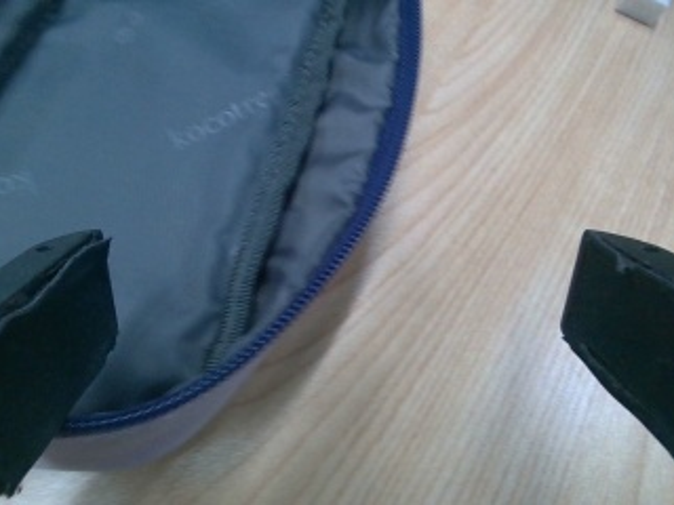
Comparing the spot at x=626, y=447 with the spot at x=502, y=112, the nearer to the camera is the spot at x=626, y=447.
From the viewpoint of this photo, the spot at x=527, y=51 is 191 mm away.
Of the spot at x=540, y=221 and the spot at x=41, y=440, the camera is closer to the spot at x=41, y=440.
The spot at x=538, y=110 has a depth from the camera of 178 mm.
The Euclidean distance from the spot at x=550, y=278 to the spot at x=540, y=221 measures 20 mm.
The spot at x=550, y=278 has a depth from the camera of 149 mm.
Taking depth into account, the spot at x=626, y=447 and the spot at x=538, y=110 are 118 mm apart.
